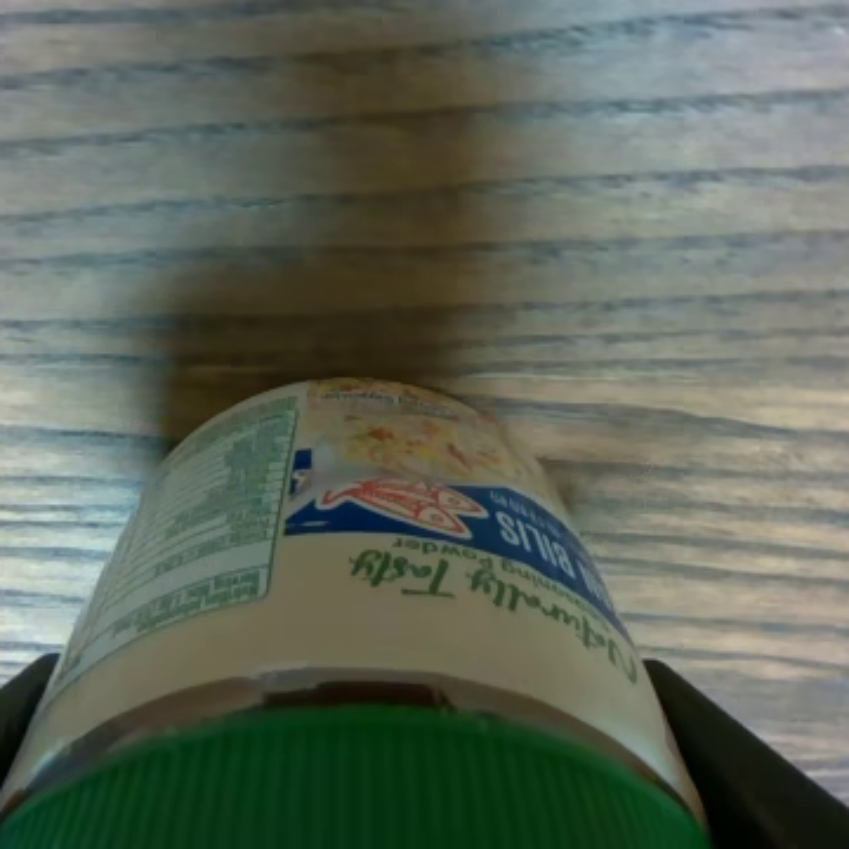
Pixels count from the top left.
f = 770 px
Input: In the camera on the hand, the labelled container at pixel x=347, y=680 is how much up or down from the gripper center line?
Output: up: 0.029 m
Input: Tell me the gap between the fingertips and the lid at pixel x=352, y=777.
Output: 0.043 m
